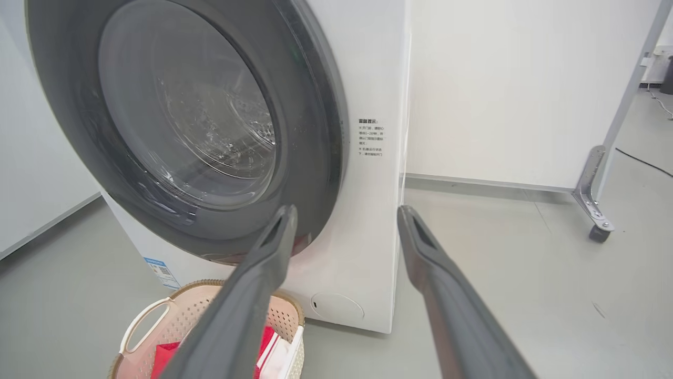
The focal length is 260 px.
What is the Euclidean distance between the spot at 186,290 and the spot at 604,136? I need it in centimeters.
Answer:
113.8
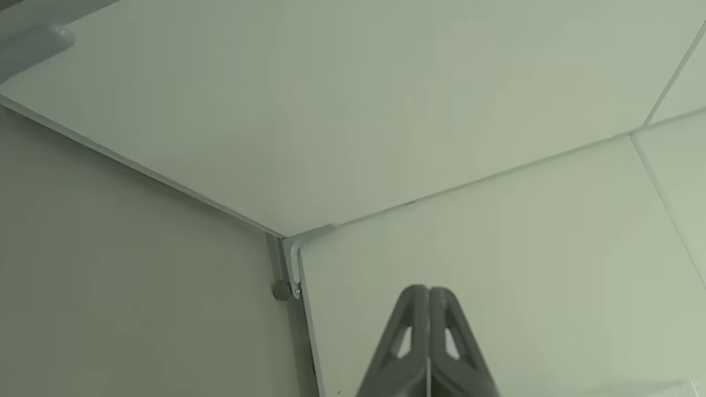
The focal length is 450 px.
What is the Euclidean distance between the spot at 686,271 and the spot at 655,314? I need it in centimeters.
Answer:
9.5
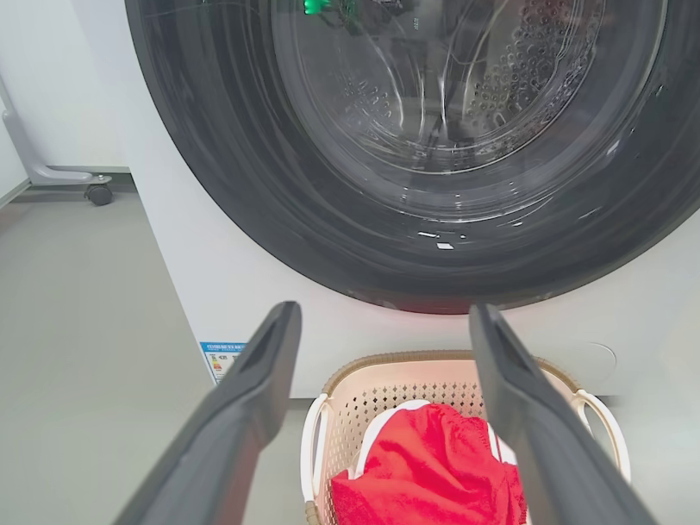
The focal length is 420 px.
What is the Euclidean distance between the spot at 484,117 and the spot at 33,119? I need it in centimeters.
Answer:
116.0
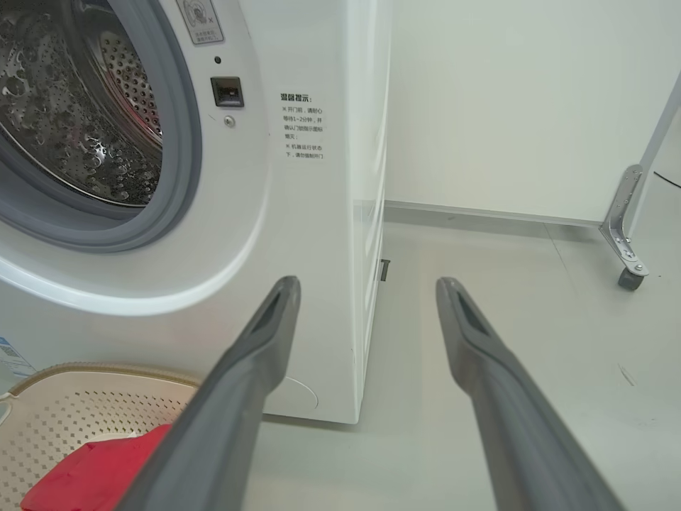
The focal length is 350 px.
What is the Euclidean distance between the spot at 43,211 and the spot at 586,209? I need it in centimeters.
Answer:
102.0
